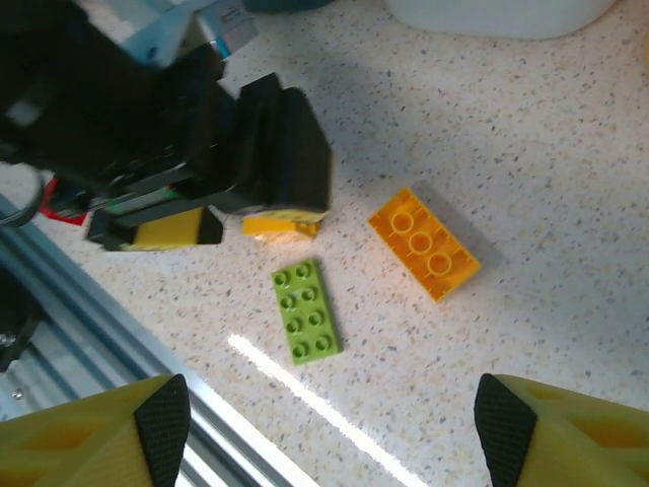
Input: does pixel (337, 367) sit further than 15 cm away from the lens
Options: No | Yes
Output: Yes
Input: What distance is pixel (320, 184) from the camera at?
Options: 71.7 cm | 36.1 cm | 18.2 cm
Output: 18.2 cm
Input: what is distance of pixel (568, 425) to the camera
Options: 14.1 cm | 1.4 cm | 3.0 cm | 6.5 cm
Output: 6.5 cm
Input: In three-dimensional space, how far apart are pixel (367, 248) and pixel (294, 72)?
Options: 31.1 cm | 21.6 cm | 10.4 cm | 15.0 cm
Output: 15.0 cm
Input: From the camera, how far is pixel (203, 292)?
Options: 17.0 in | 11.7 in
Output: 11.7 in
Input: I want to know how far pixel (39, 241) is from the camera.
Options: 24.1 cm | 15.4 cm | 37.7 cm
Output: 37.7 cm
